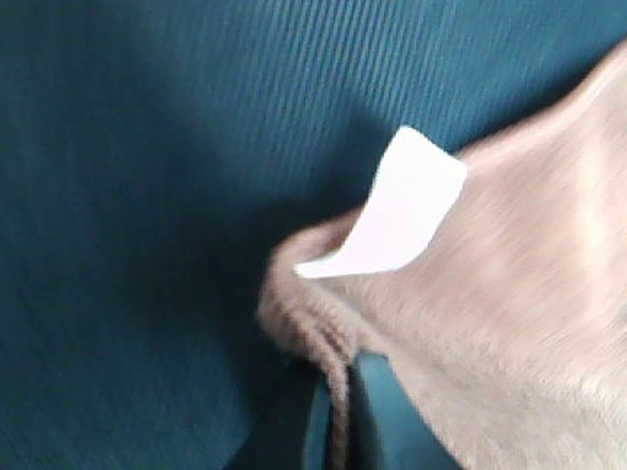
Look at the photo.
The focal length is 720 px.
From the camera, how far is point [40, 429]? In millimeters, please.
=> Somewhere near 138 mm.
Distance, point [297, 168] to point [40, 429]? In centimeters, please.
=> approx 7.1 cm
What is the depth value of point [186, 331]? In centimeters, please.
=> I'd say 14.5 cm.
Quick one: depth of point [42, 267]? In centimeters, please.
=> Point [42, 267] sits about 13.7 cm away.
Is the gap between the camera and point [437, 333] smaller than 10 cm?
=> no
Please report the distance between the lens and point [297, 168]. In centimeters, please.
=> Maybe 15.0 cm.
